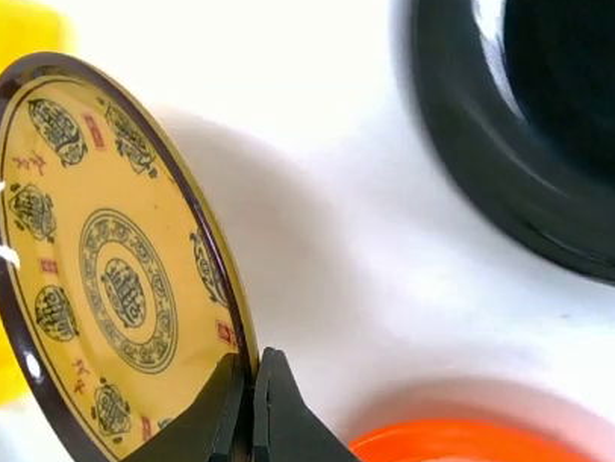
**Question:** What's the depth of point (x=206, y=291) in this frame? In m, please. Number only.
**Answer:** 0.154

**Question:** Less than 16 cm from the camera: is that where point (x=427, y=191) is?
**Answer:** No.

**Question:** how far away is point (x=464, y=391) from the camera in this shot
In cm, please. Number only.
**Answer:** 20.4

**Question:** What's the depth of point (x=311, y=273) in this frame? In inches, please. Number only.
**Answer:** 9.2

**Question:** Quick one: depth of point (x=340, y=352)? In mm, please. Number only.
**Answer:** 230

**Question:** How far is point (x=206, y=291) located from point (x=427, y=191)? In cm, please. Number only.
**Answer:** 8.7

